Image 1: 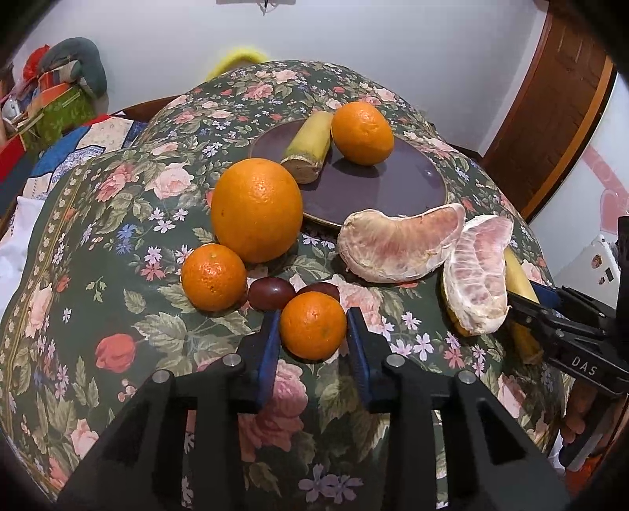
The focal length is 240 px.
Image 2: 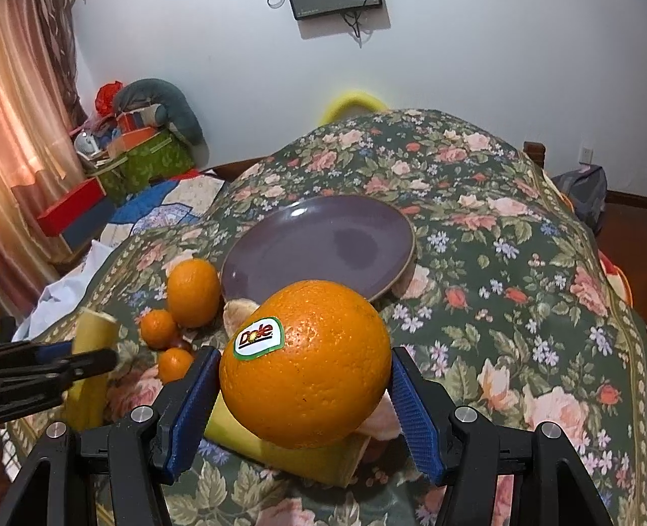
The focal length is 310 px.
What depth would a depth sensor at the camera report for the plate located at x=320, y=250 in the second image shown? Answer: 32.5 centimeters
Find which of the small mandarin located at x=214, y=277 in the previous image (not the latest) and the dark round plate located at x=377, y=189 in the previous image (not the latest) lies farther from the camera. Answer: The dark round plate
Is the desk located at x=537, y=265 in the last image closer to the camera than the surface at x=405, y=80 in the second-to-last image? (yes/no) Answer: Yes
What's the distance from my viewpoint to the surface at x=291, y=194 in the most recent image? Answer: 54.8 centimeters
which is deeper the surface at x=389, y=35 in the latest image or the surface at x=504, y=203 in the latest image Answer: The surface at x=389, y=35 in the latest image
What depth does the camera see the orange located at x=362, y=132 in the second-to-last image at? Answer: 19.3 centimeters
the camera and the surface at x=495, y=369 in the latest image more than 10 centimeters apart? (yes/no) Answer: Yes
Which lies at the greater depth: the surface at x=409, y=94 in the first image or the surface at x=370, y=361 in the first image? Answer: The surface at x=409, y=94 in the first image
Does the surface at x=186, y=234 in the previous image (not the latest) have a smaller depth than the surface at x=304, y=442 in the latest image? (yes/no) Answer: No
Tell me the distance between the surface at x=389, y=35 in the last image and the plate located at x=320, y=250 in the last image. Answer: 131.4 centimeters
